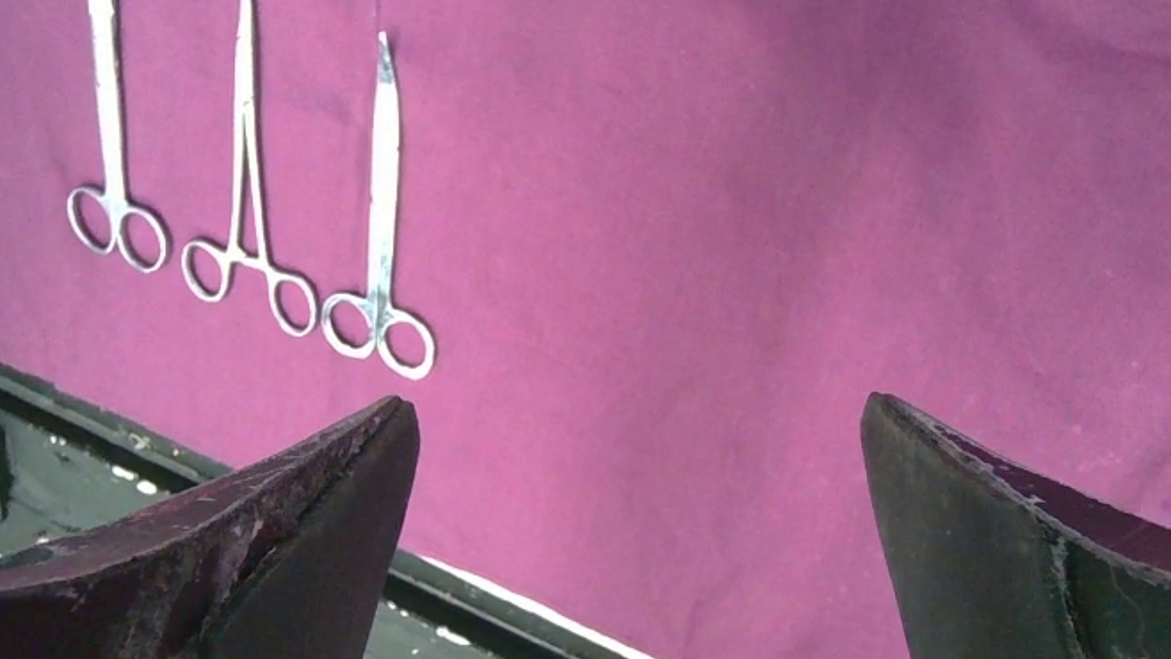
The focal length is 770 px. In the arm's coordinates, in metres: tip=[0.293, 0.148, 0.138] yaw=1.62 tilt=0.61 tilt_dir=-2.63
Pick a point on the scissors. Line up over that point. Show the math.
Scissors: at (111, 200)
Where the gripper would land: (752, 252)
Error right in the image ≈ -0.285 m
Error up in the image ≈ -0.001 m
Image right, in the arm's axes = (cos(yaw), sin(yaw)) = (cos(1.62), sin(1.62)) = (-0.049, 0.999)
Image up, in the arm's axes = (-sin(yaw), cos(yaw)) = (-0.999, -0.049)
Move = error right × image right + error up × image up = -0.285 × (-0.049, 0.999) + (-0.001) × (-0.999, -0.049) = (0.015, -0.285) m
Target = tip + move = (0.293, 0.148) + (0.015, -0.285) = (0.308, -0.137) m
Length of the move = √(0.015² + (-0.285)²) = 0.285 m
Lined up to begin with (within 0.02 m)? 0.285 ≥ 0.02, so no
